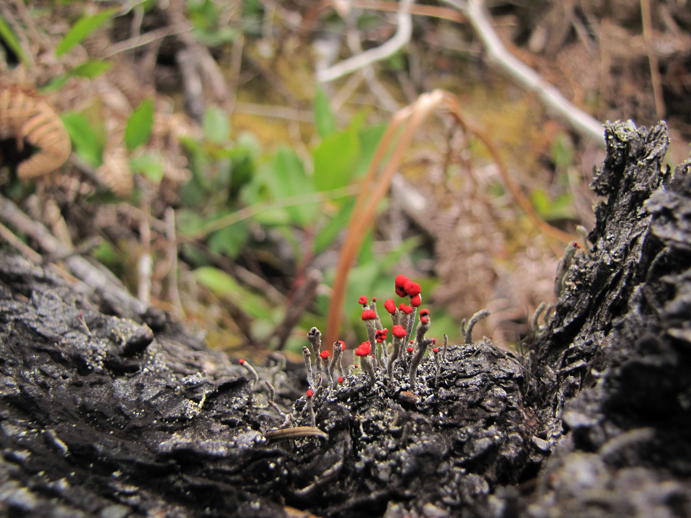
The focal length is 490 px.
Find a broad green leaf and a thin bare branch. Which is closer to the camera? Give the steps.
Broad green leaf: pixel (292, 184), depth ~ 22.7 cm
Thin bare branch: pixel (145, 39), depth ~ 27.9 cm
Depths: 22.7 < 27.9
Answer: broad green leaf
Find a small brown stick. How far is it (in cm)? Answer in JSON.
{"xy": [172, 263], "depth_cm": 21.9}
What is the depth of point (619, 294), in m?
0.099
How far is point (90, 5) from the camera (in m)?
0.251
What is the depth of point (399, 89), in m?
0.337
